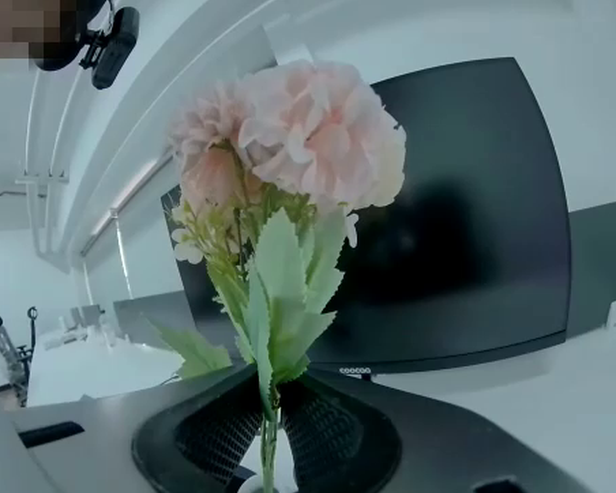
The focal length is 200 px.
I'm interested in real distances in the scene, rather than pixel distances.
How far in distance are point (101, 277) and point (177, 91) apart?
7.256 feet

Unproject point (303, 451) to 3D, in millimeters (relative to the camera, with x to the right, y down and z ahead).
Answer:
(2, 92, 69)

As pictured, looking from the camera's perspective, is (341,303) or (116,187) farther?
(116,187)

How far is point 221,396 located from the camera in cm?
5.9

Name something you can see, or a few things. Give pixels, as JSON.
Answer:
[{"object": "stem", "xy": [267, 437]}]

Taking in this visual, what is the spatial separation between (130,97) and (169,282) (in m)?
1.03

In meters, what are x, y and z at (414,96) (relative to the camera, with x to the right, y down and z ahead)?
(0.131, -0.177, 0.209)

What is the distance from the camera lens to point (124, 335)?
2.695 ft

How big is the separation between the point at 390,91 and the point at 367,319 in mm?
286

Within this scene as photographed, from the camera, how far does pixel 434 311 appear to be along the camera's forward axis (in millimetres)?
235

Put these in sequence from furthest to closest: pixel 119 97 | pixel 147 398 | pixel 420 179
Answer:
pixel 119 97 > pixel 420 179 > pixel 147 398

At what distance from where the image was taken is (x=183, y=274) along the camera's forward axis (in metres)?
0.36

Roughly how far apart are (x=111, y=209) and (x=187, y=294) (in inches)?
68.00

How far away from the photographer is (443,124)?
0.671ft

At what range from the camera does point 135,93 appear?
66.5 centimetres

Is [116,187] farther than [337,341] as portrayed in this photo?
Yes

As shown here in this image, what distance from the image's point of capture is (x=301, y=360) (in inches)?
3.23

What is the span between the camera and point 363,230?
0.823 feet
